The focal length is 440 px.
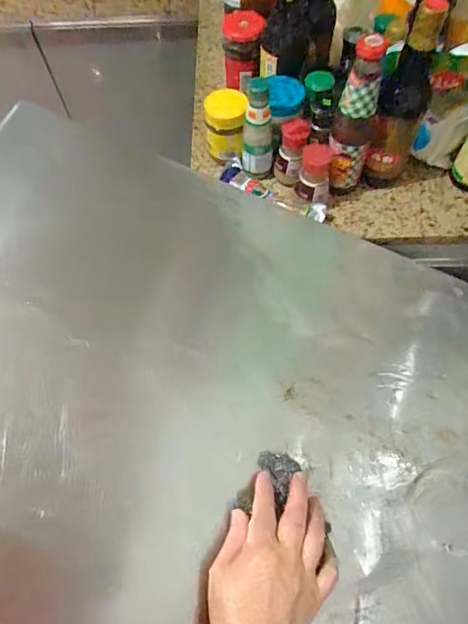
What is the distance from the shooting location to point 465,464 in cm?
49.6

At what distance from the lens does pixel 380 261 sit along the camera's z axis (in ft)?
2.01

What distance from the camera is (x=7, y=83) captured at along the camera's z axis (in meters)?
1.22

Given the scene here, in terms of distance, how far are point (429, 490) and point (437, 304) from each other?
0.25 meters

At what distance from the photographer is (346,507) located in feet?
1.47

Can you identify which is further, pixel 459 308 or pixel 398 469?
pixel 459 308

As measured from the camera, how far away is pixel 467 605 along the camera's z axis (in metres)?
0.43

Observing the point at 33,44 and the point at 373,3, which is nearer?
the point at 373,3

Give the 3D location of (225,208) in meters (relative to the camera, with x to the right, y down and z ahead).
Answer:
(-0.011, -0.130, 0.544)

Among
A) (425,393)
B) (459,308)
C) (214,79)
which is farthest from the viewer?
(214,79)

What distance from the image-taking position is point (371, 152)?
588 millimetres

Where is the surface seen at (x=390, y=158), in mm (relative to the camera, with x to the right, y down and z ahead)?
(220, -215, 607)

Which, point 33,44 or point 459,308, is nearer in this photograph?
point 459,308

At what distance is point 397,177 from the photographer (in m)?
0.65

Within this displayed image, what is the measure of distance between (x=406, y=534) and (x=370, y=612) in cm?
8.2

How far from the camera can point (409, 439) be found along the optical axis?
1.622ft

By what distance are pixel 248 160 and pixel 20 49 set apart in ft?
2.86

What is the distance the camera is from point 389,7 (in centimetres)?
70.8

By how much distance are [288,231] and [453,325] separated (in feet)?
0.87

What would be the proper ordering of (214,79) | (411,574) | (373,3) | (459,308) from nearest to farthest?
(411,574) → (459,308) → (373,3) → (214,79)

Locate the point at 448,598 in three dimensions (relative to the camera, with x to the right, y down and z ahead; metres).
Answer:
(0.213, 0.284, 0.434)

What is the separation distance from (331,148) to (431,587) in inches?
20.22

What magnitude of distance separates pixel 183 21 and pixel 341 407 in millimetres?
992
